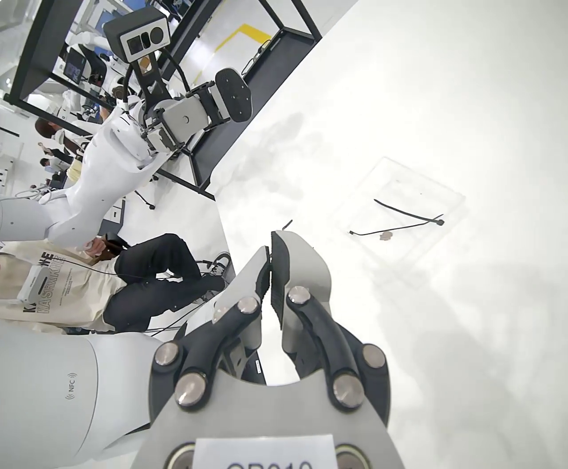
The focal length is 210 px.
[request] The surface at [315, 336]: less than 2in from camera?
[reply] No.
[request] The surface at [141, 364] to the surface at [315, 336], how far? (in inches)
[reply] Roughly 18.8in.
[request] Guess how far the surface at [347, 65] is from the lens. (in inches)
[reply] Roughly 14.2in.
[request] Please tell me the depth of the surface at [141, 364] as seen from the camera. (in inches)
[reply] Roughly 15.7in.
[request] Give me the range from the camera to the surface at [202, 447]. (in inches)
[reply] Roughly 1.9in.
